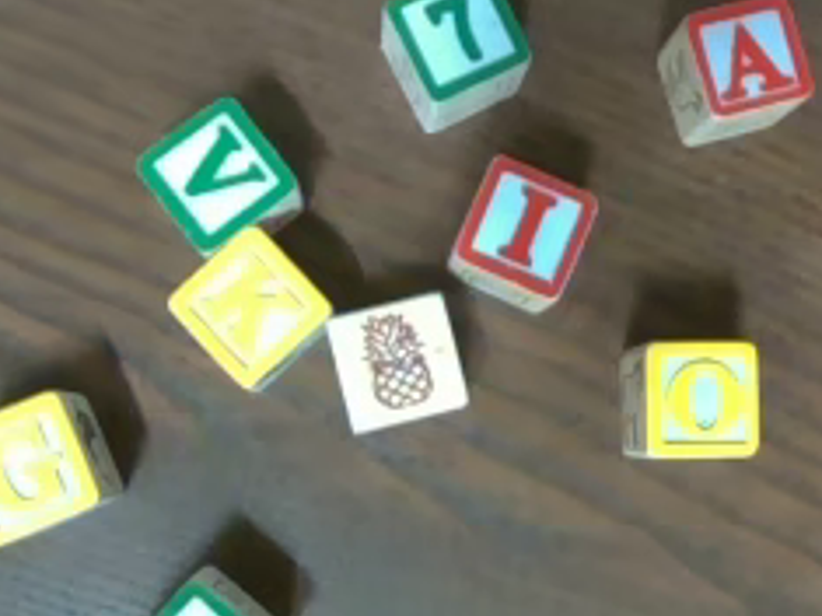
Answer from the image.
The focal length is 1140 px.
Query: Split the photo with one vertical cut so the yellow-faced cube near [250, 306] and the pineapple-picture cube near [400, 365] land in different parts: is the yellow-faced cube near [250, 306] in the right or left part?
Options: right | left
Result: left
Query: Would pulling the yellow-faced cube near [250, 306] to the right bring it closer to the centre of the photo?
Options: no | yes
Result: yes
